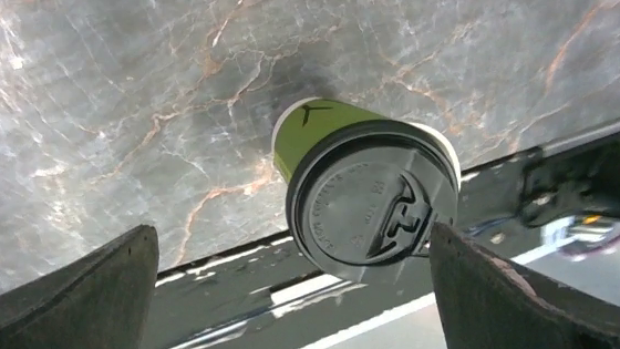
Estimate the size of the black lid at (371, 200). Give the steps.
True span ≈ 8.6 cm
Opposite edges: (302, 252), (441, 149)
Span in the image = √((441 − 302)² + (252 − 149)²) = 173 px
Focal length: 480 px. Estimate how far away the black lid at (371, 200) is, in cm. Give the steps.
Distance from the camera = focal length × true span / span in the image = 480 × 8.6 / 173 = 23.9 cm
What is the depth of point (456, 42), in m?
0.363
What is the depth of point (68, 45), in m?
0.267
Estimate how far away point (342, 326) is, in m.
0.429
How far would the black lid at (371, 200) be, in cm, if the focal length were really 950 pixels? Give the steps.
Distance from the camera = focal length × true span / span in the image = 950 × 8.6 / 173 = 47.2 cm
